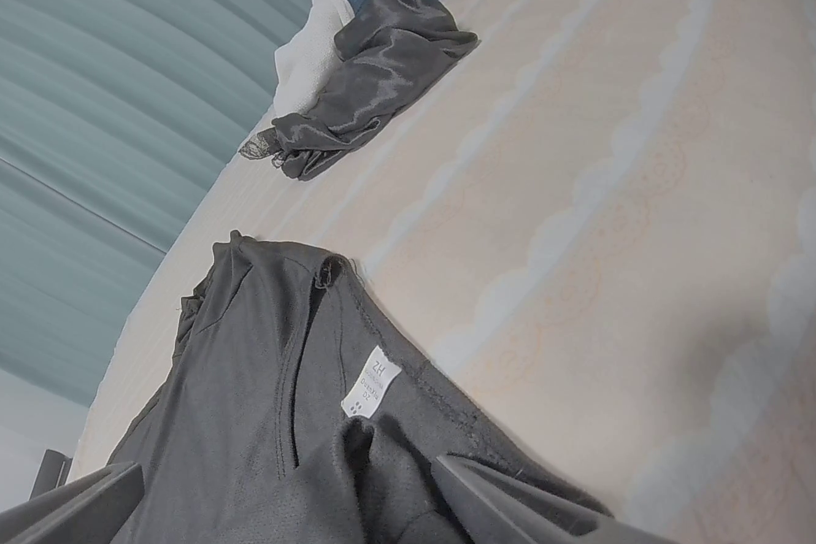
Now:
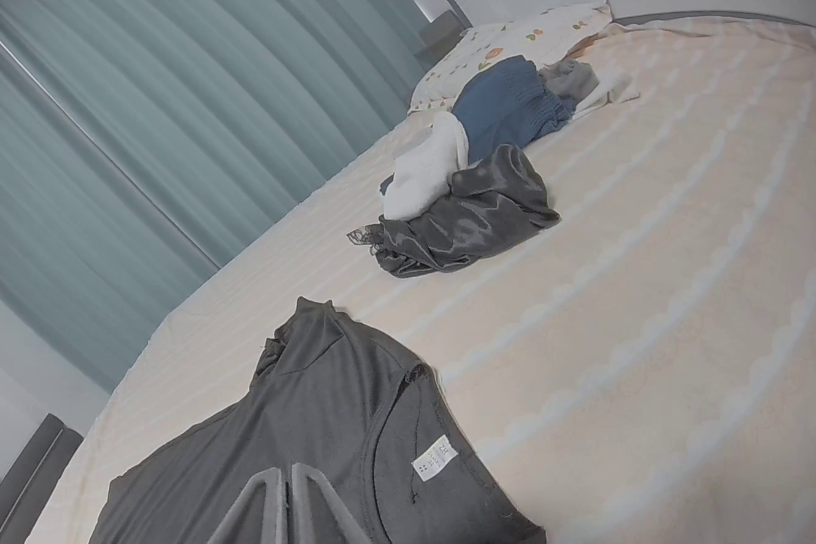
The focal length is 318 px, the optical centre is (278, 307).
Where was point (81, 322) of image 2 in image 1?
[51, 349]
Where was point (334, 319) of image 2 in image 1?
[237, 247]
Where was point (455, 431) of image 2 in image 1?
[394, 336]
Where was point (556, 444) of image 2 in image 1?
[573, 306]
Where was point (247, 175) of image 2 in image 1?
[171, 151]
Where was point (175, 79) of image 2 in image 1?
[73, 74]
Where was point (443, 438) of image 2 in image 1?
[377, 352]
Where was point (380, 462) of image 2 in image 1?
[301, 411]
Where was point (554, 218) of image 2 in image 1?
[471, 39]
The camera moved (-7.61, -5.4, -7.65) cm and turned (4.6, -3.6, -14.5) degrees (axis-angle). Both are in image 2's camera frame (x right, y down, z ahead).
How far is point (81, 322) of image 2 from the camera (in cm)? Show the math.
Match in image 1: (51, 349)
Lens distortion: too large to triangulate
Estimated depth ≈ 214.3 cm
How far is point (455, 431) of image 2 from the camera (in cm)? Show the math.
Match in image 1: (394, 336)
Lens distortion: too large to triangulate
Estimated depth ≈ 20.4 cm
